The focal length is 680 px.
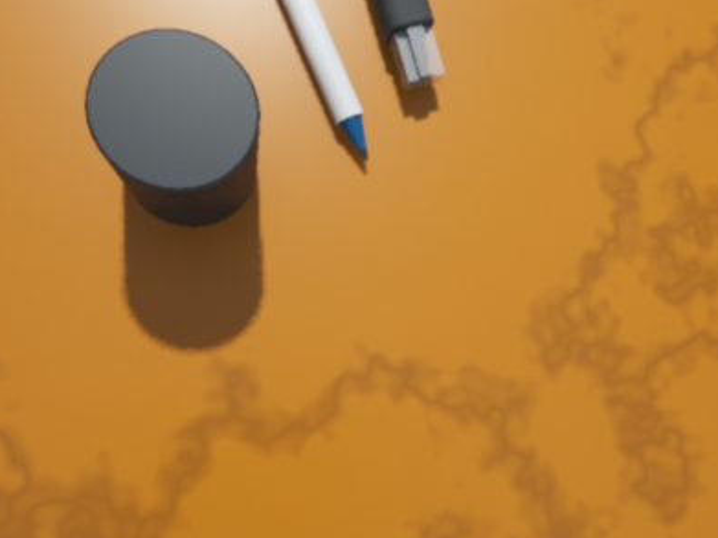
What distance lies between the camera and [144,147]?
0.153 m

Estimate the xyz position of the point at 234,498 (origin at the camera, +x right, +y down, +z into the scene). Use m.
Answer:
(-0.035, 0.065, 0.191)

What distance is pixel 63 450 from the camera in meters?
0.186

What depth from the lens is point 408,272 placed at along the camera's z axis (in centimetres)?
20.6

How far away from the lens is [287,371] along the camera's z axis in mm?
197

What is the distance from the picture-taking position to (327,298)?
0.201 metres

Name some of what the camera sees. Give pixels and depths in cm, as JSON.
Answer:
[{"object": "pen", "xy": [302, 8], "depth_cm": 20.1}, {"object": "cylinder", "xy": [177, 123], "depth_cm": 15.4}]

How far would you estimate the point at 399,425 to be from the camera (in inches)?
7.89

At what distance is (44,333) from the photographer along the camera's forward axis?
188 millimetres

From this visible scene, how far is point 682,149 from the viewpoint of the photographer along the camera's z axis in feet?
0.743

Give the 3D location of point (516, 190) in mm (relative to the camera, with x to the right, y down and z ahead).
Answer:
(51, -25, 215)
